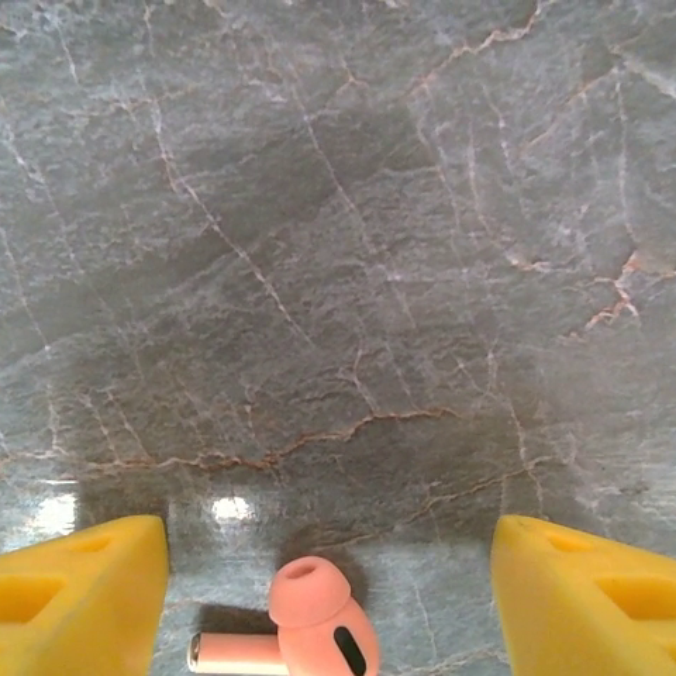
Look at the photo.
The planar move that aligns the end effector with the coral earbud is 0.000 m to the left and 0.008 m down.
